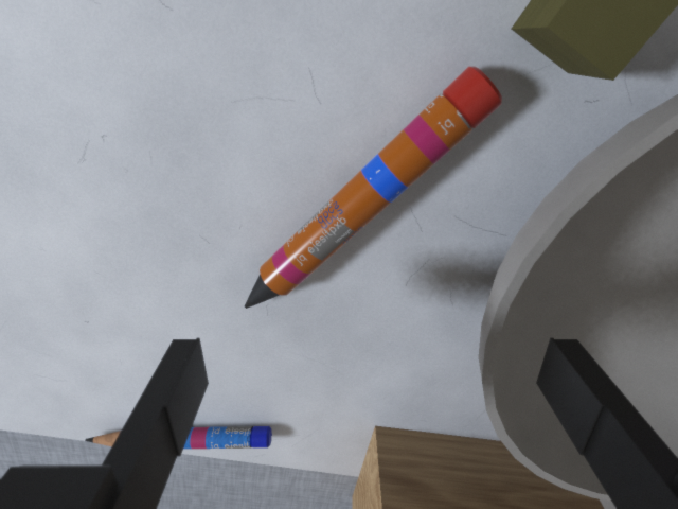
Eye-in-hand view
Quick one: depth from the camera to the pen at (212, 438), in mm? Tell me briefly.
183 mm, roughly.

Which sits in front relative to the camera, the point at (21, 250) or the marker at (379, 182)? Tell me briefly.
Closer: the marker at (379, 182)

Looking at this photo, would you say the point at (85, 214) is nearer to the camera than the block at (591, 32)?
no

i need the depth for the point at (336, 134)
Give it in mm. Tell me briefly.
123 mm from the camera.

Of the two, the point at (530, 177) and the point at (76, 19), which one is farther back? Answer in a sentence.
The point at (530, 177) is the more distant one.

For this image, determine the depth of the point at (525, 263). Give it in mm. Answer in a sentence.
I'd say 95 mm.

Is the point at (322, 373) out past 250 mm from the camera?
no

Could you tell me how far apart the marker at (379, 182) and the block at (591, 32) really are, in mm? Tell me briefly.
About 61 mm apart.

